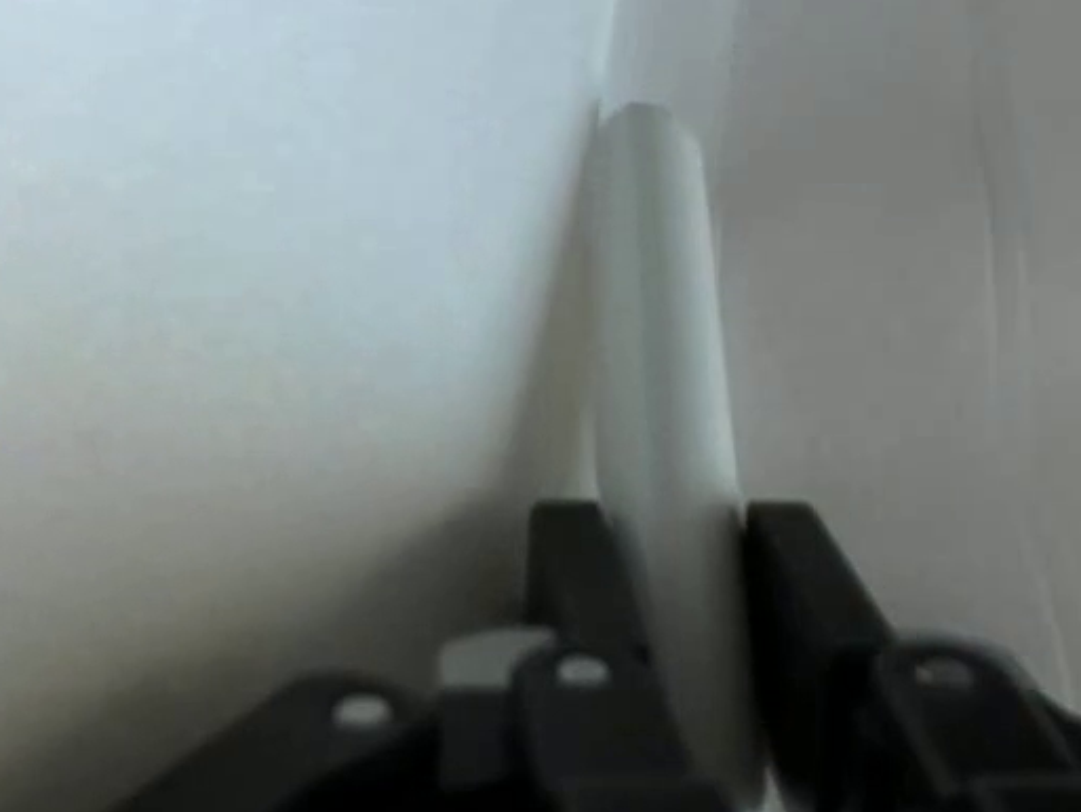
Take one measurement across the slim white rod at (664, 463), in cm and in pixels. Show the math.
Real size ≈ 1.5 cm
Edge pixels: (594, 471), (737, 455)
Size in the image = √((737 - 594)² + (471 - 455)²) = 144 px
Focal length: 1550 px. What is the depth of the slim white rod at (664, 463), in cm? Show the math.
Depth = focal length × real size / size in the image = 1550 × 1.5 / 144 = 16.1 cm
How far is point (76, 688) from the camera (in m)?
0.127
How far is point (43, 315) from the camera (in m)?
0.129
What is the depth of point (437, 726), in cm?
12.4
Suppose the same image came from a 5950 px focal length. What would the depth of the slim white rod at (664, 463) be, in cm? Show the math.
Depth = focal length × real size / size in the image = 5950 × 1.5 / 144 = 62.0 cm
